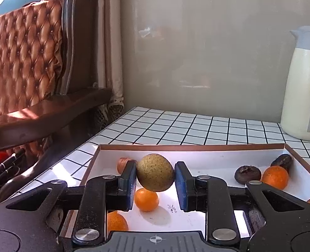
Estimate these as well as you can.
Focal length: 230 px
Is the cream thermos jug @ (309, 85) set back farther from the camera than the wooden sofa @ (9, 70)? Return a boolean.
false

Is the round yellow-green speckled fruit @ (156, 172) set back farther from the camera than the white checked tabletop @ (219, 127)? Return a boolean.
false

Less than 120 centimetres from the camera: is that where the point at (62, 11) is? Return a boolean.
true

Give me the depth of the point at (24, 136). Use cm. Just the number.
38.9

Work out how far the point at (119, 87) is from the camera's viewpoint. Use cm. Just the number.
72.2

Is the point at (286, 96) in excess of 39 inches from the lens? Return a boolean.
false

